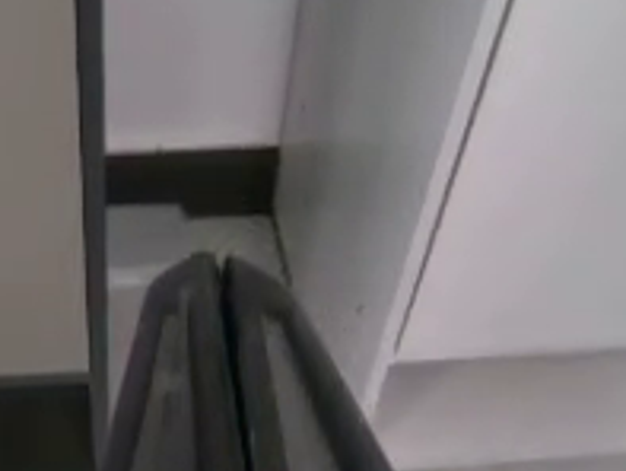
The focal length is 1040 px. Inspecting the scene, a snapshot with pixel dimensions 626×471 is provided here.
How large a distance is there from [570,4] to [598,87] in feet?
0.152

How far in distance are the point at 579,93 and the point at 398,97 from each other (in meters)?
0.081

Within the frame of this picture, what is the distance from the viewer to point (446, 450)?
63.9 centimetres

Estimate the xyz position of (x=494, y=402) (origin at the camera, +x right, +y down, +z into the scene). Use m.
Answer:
(0.108, 0.105, 0.665)

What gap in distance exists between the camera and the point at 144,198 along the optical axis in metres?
0.741

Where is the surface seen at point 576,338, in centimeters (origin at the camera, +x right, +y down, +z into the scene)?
(13.3, 5.6, 56.6)

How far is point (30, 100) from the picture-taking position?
384 millimetres

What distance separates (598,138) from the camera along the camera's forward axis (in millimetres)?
463

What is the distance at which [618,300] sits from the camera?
0.547m

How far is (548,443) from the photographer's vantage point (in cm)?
65.4

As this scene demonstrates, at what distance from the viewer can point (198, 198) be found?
2.463 feet

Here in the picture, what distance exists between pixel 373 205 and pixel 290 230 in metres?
0.185

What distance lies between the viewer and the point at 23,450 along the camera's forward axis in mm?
553

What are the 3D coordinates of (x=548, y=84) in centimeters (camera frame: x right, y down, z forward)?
(8.8, -5.7, 43.4)

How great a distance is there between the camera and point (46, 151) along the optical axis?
0.401 m
